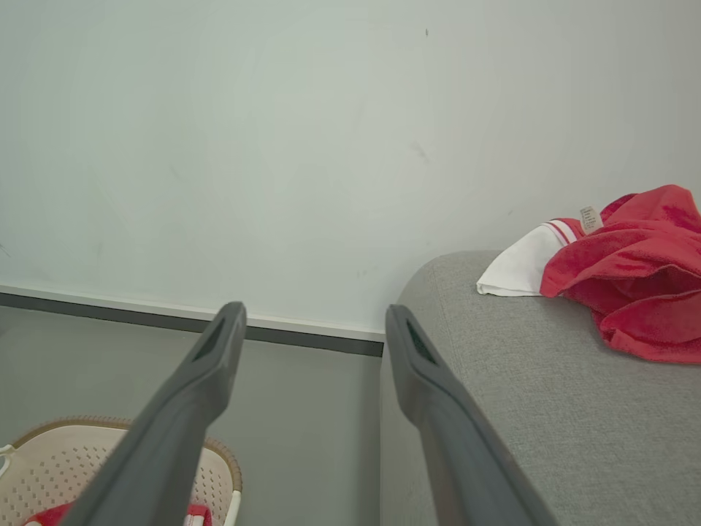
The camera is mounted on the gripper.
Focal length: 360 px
camera-to-point at column 661, row 244 distance - 290 millimeters.
farther object (the crumpled garment @ column 657, row 277 | the point at column 172, row 36) - The point at column 172, row 36.
Distance (the point at column 172, row 36, the crumpled garment @ column 657, row 277) - 674 millimeters.
depth of the point at column 451, row 233 - 651 millimeters.
depth of the point at column 248, row 412 - 629 millimeters.
range to the point at column 674, row 393 - 257 millimeters.
the point at column 158, row 208 z-depth - 671 millimeters.
depth reading for the point at column 543, row 50 - 516 millimeters.
